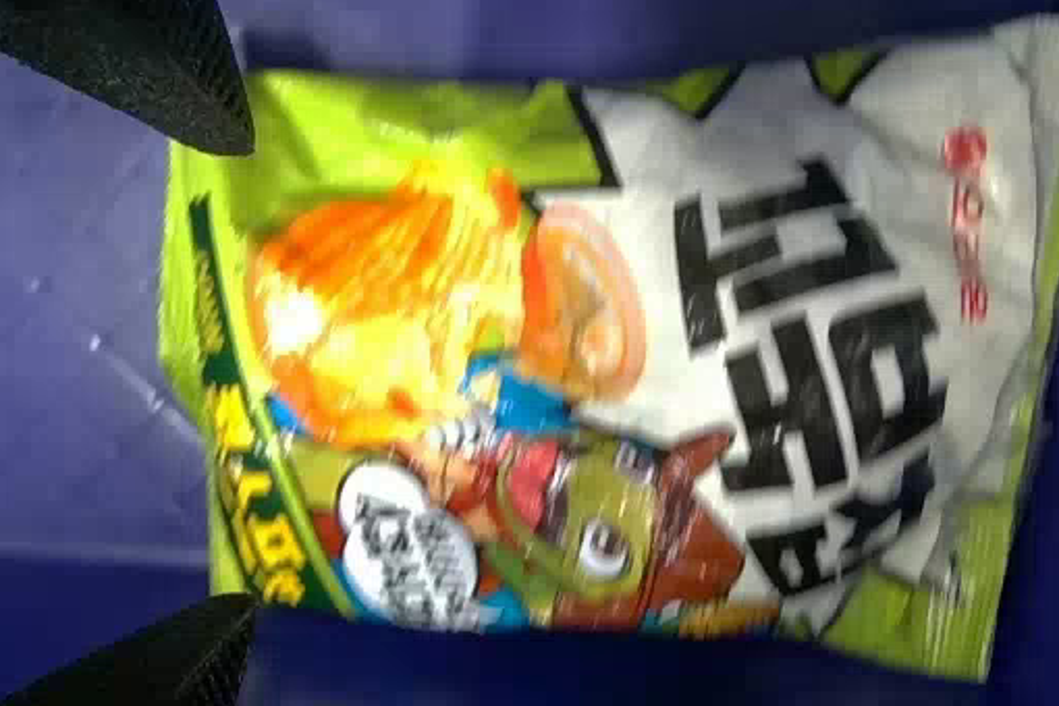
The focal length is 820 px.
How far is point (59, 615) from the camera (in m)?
0.257
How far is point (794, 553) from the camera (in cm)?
19.9
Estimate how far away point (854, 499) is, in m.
0.195
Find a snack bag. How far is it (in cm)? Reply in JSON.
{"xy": [669, 356], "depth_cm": 19.0}
